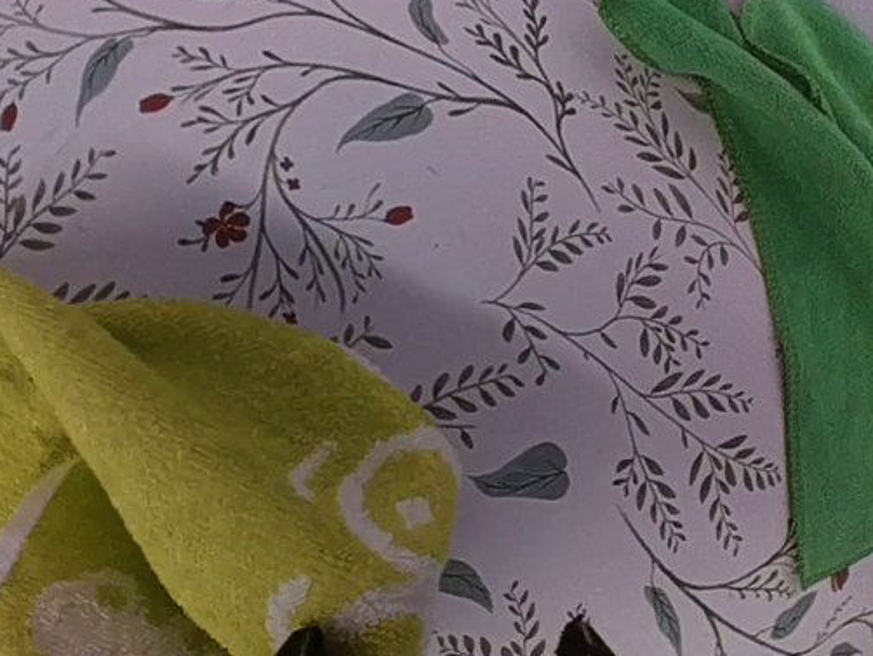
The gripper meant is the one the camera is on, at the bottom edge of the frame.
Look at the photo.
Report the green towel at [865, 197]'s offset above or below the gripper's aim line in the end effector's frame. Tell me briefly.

It's 6.2cm up in the gripper's frame.

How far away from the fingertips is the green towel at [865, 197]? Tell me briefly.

The gap is 22.9cm.

